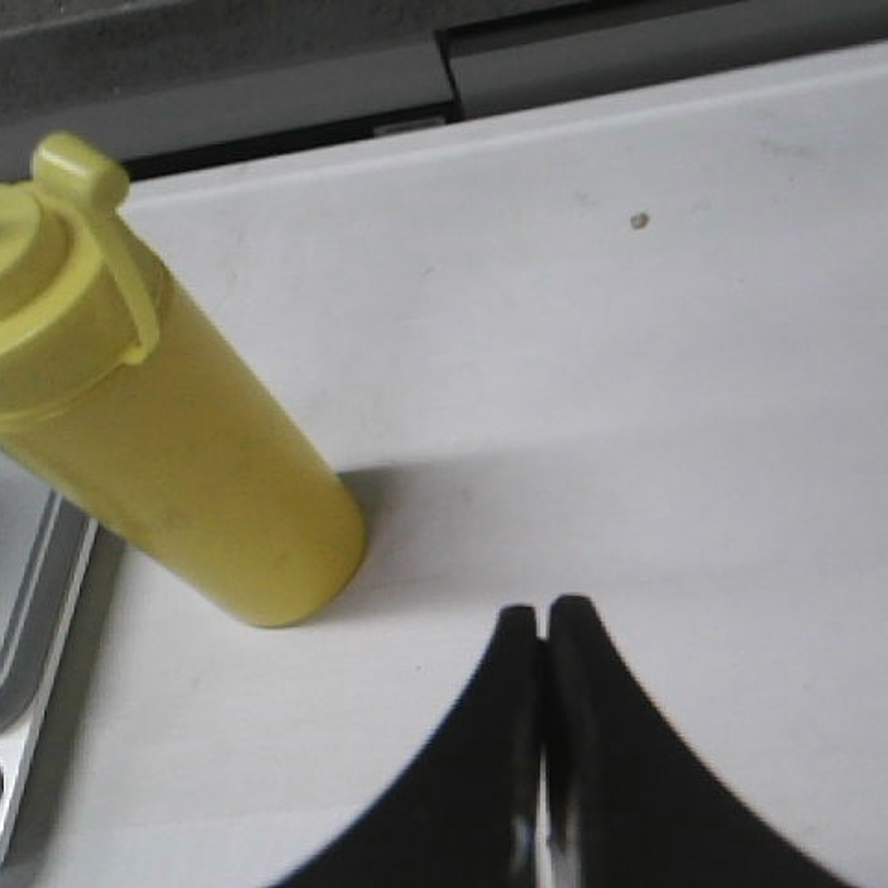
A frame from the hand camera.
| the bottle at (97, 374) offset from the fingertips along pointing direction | 0.098 meters |
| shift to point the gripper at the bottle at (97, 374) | 0.104 meters left, then 0.009 meters up |
